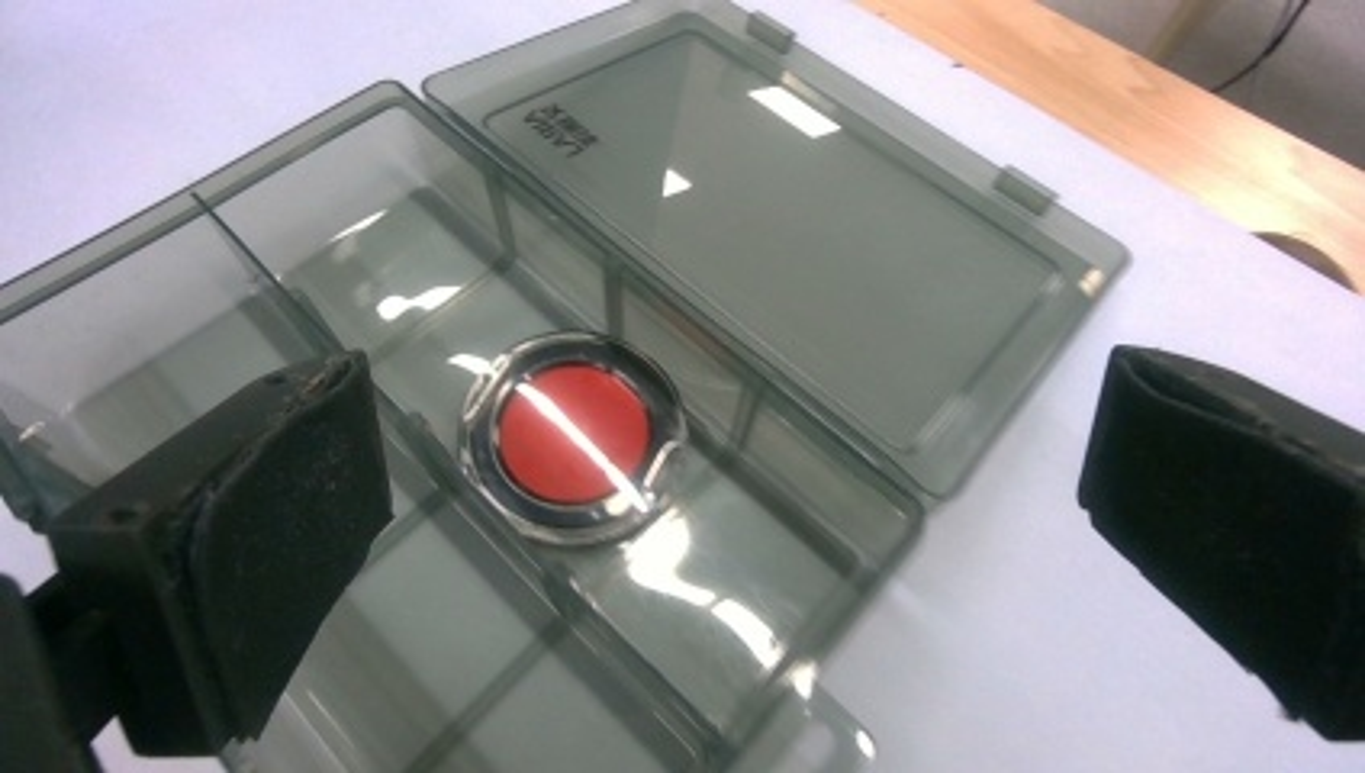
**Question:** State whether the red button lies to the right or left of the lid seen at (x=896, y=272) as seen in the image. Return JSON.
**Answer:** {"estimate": "left"}

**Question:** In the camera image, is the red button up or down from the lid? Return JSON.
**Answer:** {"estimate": "down"}

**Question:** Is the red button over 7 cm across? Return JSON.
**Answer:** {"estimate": false}

